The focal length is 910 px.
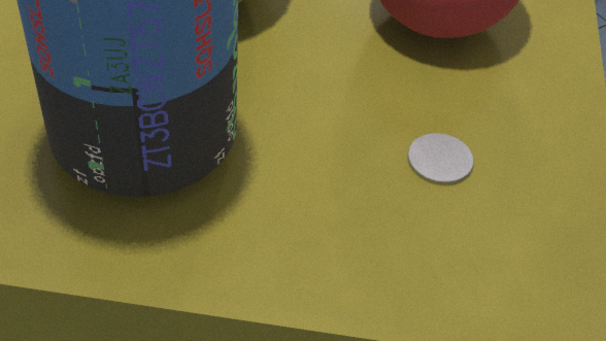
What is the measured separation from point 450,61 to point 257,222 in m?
0.114

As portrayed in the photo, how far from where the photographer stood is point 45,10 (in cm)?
25.1

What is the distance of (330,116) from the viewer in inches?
13.54

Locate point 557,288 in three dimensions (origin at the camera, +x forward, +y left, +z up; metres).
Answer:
(0.299, -0.082, -0.038)

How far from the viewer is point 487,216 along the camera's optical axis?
0.317 meters

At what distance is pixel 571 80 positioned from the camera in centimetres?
36.5

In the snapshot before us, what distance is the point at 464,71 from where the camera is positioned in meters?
0.365

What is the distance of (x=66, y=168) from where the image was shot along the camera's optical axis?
308mm

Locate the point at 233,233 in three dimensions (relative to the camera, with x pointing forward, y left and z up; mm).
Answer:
(305, 24, -21)

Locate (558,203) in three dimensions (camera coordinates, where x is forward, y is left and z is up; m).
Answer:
(0.323, -0.089, -0.012)

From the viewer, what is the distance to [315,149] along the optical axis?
33.2 cm

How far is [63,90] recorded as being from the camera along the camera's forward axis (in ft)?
0.899

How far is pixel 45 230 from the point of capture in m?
0.301
